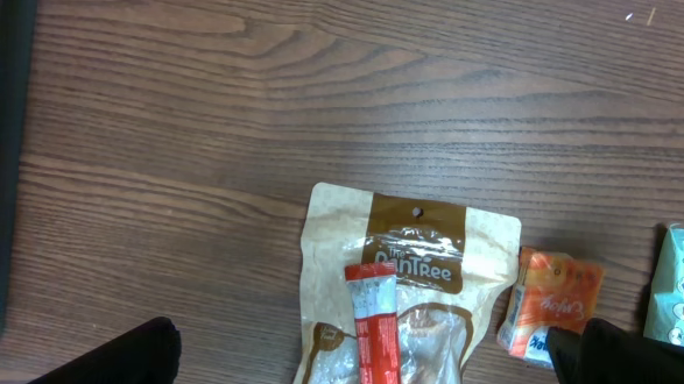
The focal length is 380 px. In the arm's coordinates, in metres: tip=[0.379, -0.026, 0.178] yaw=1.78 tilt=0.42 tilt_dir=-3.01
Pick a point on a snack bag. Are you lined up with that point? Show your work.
Snack bag: at (557, 285)
Going straight down, the gripper lands at: (363, 247)
Error right in the picture ≈ 0.131 m
Error up in the picture ≈ -0.026 m
Picture right, in the arm's axes = (cos(yaw), sin(yaw)) = (cos(1.78), sin(1.78)) = (-0.208, 0.978)
Picture up, in the arm's axes = (-sin(yaw), cos(yaw)) = (-0.978, -0.208)
Move = error right × picture right + error up × picture up = 0.131 × (-0.208, 0.978) + (-0.026) × (-0.978, -0.208) = (-0.002, 0.134) m
New position = tip + move = (0.379, -0.026) + (-0.002, 0.134) = (0.377, 0.108) m
Distance to move = √((-0.002)² + 0.134²) = 0.134 m
Lined up (within 0.02 m)? 0.134 ≥ 0.02, so no
